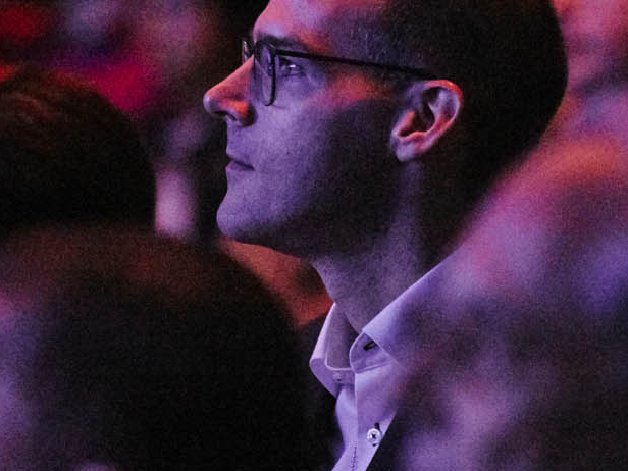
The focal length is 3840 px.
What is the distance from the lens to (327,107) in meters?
4.44

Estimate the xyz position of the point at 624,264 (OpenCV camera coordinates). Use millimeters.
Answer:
(188, 18, 2327)

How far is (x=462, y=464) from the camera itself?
94.3 inches

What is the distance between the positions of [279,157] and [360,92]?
12 centimetres

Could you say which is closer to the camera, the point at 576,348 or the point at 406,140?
the point at 576,348

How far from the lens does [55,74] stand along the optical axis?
4.78 metres

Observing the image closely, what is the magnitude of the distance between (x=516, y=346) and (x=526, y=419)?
0.17ft

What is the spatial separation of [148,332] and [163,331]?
14 mm

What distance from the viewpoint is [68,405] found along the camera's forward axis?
2.67 meters

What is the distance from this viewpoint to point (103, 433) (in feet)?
8.79

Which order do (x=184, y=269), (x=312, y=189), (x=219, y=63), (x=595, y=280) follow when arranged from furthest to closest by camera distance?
(x=219, y=63) → (x=312, y=189) → (x=184, y=269) → (x=595, y=280)

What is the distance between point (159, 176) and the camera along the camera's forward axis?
29.8 feet

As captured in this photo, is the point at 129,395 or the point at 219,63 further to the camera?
the point at 219,63

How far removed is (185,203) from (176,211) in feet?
0.57

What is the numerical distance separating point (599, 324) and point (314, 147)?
211 cm

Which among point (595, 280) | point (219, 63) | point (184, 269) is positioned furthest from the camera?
point (219, 63)

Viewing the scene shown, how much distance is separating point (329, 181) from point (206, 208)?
3100mm

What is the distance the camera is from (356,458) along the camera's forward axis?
169 inches

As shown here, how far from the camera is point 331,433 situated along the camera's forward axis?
4.51m

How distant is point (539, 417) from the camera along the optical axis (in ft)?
7.71

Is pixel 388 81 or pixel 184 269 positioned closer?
pixel 184 269

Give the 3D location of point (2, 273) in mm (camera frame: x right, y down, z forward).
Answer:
(-227, 28, 2799)

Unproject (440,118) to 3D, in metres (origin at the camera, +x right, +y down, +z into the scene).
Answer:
(0.15, -0.13, 4.44)
